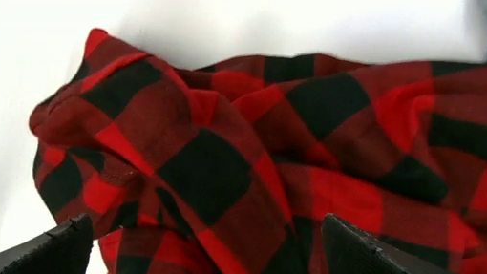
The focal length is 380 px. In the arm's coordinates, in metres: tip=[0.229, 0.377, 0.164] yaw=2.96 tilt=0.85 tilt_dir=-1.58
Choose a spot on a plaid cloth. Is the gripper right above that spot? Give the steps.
Plaid cloth: pixel (207, 172)
Going straight down, the gripper lands at: (221, 207)
Offset right in the image ≈ -0.006 m
Offset up in the image ≈ 0.018 m
Image right, in the arm's axes = (cos(yaw), sin(yaw)) = (cos(2.96), sin(2.96)) = (-0.984, 0.181)
Image up, in the arm's axes = (-sin(yaw), cos(yaw)) = (-0.181, -0.984)
Move = offset right × image right + offset up × image up = -0.006 × (-0.984, 0.181) + 0.018 × (-0.181, -0.984) = (0.003, -0.019) m
New position = tip + move = (0.229, 0.377) + (0.003, -0.019) = (0.232, 0.358) m
Distance to move = √(0.003² + (-0.019)²) = 0.019 m
Lined up (within 0.02 m)? 0.019 < 0.02, so yes
